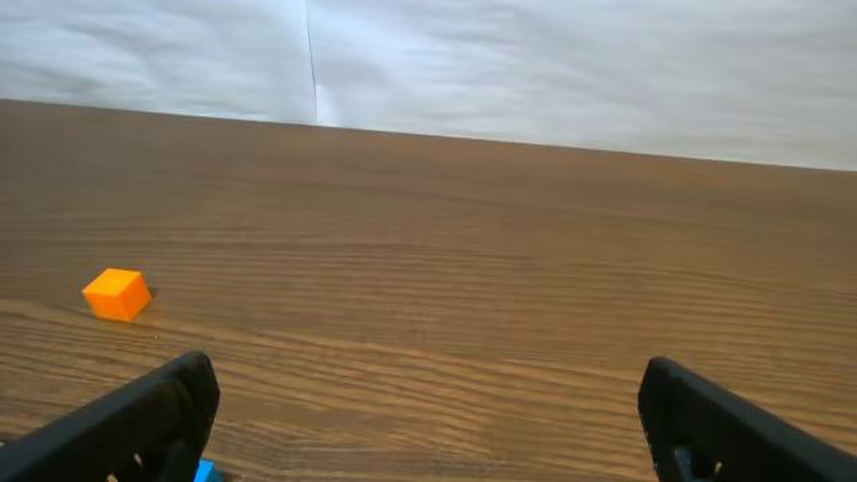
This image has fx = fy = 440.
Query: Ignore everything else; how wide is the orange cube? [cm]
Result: 4.3
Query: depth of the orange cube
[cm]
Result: 30.6
